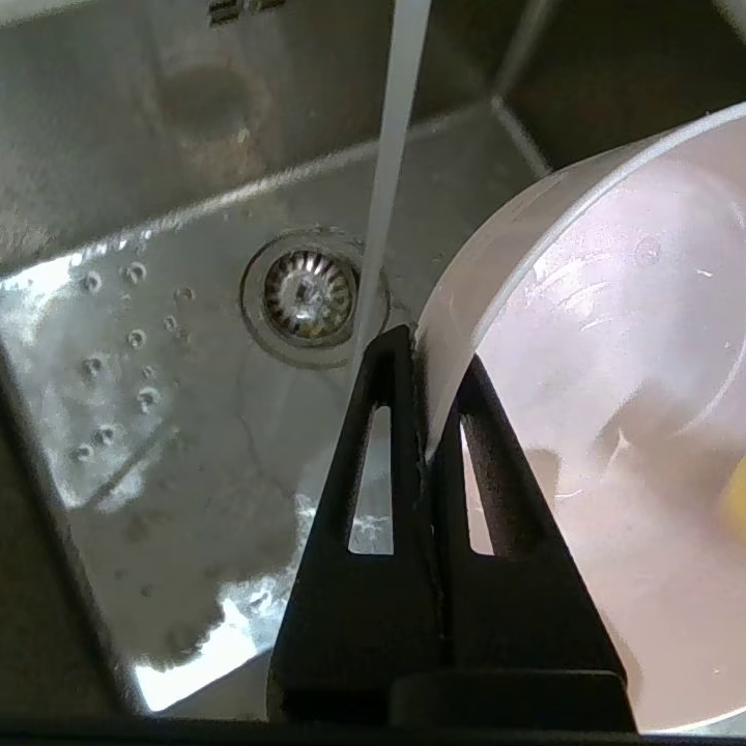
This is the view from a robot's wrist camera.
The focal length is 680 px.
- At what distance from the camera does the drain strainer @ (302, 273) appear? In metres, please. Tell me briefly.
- Relative to the camera, the drain strainer @ (302, 273) sits at a depth of 0.546 m.
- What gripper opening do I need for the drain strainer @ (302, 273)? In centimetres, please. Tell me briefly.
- The drain strainer @ (302, 273) is approximately 9.3 cm in width.
